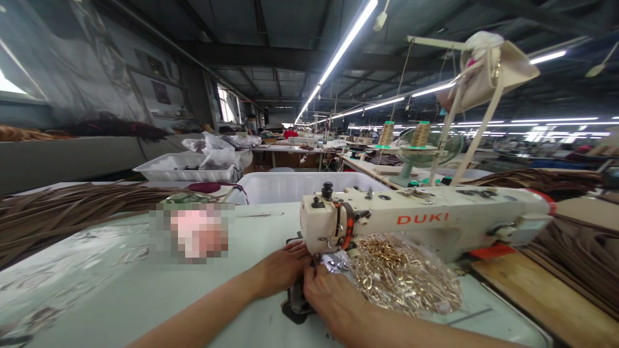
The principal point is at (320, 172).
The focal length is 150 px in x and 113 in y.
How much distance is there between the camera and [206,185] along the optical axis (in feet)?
2.52

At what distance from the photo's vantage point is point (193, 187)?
741 millimetres

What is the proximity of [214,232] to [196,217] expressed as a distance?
0.06m

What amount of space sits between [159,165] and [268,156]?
56.40 inches

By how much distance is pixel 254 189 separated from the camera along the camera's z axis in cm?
114.5

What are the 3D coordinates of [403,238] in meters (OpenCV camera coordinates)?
(0.217, 0.228, 0.389)

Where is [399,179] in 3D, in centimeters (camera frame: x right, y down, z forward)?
(56.0, 5.9, 105.5)

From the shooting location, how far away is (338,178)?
1.34 meters

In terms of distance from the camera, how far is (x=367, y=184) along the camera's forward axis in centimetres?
116.6

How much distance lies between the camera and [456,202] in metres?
0.28

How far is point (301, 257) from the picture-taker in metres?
0.31

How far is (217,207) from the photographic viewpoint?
1.079ft

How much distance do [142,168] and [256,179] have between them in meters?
1.01

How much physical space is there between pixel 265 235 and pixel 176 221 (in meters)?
0.20

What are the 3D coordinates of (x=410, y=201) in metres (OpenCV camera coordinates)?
(0.161, 0.068, 0.268)

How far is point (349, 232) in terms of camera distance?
0.19 metres
